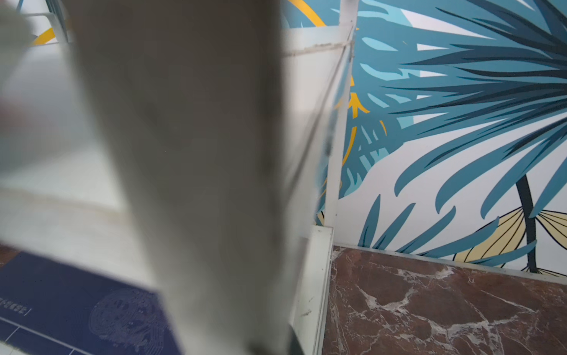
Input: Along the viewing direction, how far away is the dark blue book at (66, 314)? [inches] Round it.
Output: 7 in.
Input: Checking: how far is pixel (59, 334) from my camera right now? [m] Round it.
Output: 0.16 m.
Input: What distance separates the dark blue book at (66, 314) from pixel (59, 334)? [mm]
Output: 13 mm.
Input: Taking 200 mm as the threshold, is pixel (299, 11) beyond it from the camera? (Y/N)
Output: Y.
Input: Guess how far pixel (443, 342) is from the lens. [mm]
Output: 358 mm.
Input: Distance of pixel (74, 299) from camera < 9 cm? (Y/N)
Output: N.
